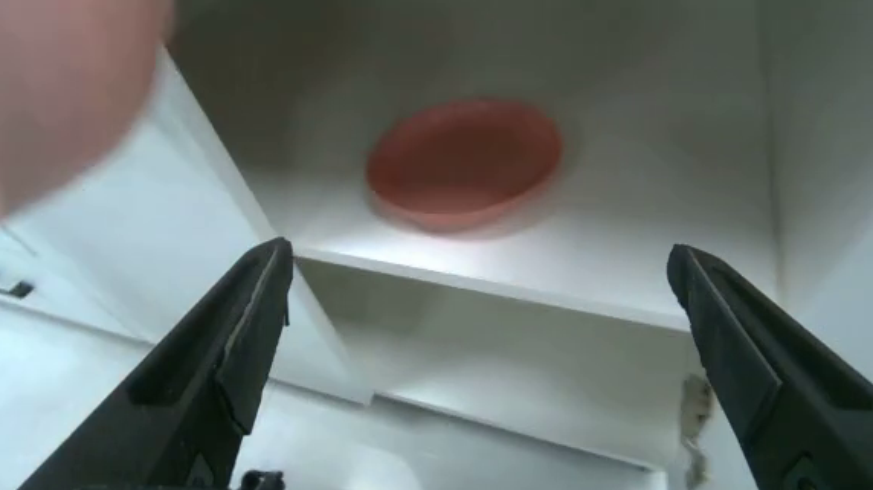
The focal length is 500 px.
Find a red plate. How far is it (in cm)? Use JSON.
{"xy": [464, 161], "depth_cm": 44.5}
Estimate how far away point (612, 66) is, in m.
0.498
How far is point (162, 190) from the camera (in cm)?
35.5
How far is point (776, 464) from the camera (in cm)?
8.2
